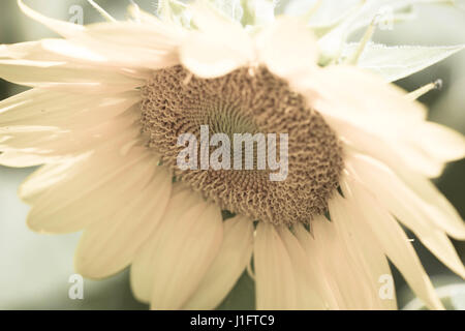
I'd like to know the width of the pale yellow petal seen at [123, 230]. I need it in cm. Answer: 2.5
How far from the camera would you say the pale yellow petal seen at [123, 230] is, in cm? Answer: 39.4
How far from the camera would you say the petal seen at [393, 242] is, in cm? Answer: 35.2
